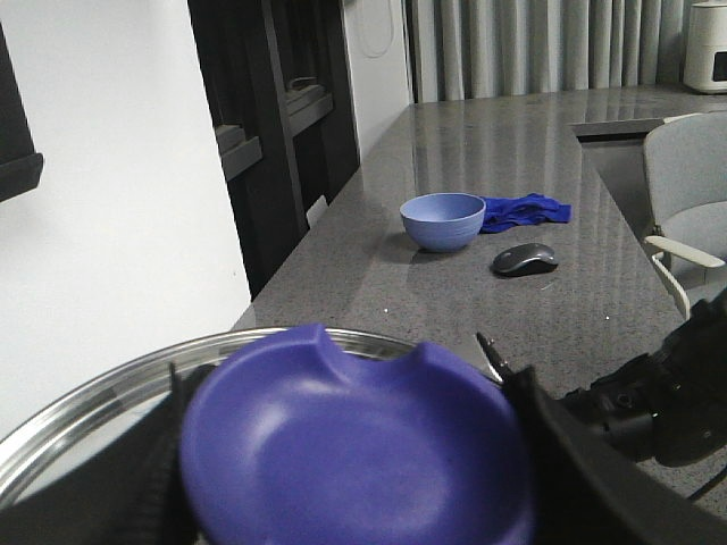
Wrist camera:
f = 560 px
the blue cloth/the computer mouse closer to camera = computer mouse
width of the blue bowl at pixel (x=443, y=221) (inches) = 5.0
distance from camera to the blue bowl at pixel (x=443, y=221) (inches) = 34.8
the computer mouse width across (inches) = 1.8
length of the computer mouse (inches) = 3.6
